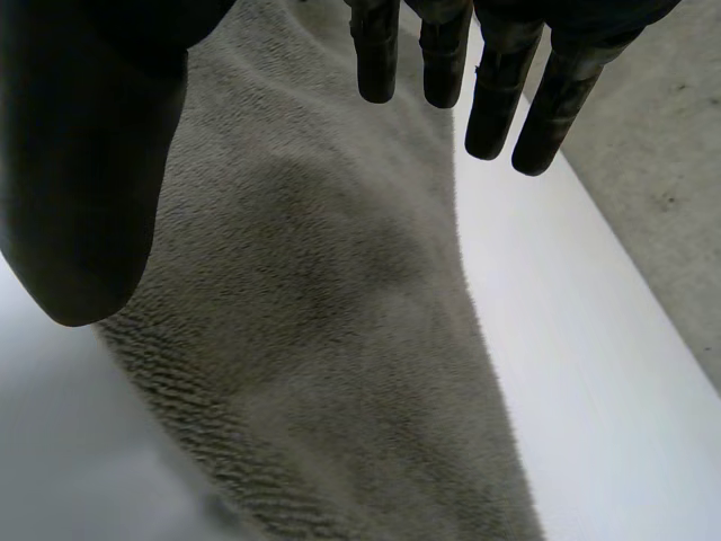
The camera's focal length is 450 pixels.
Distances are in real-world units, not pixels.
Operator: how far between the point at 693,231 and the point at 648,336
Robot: 0.146 meters
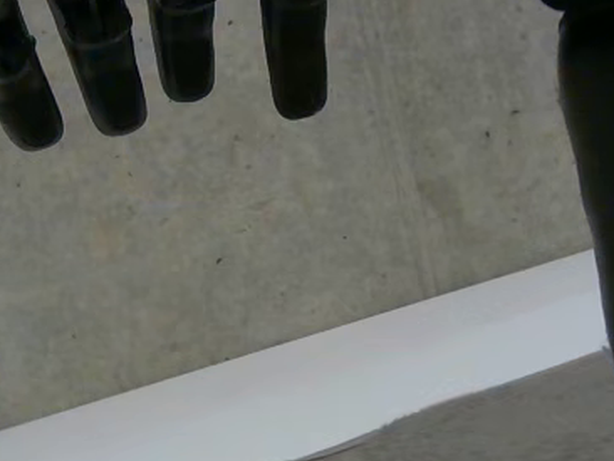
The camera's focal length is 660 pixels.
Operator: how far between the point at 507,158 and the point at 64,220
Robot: 0.459 meters
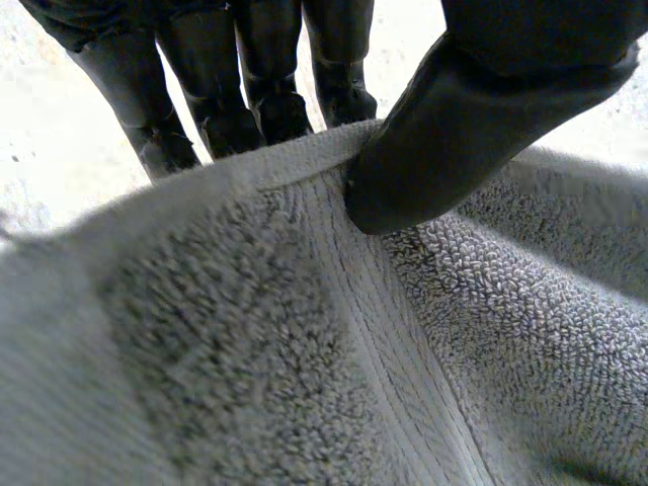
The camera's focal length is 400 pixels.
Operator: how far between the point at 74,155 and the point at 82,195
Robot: 0.058 meters
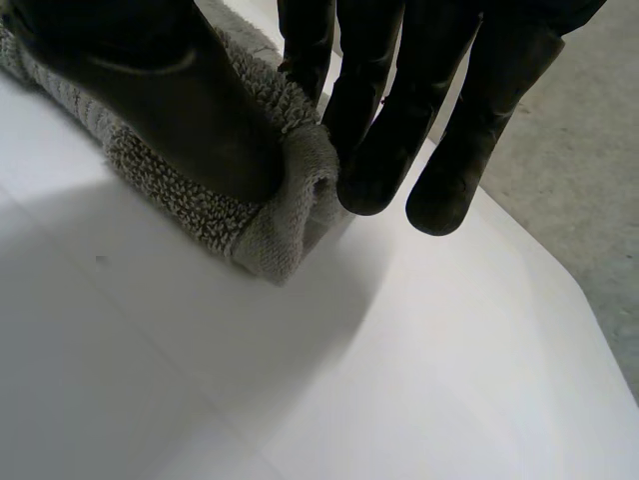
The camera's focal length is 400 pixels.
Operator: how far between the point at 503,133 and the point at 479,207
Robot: 0.126 meters
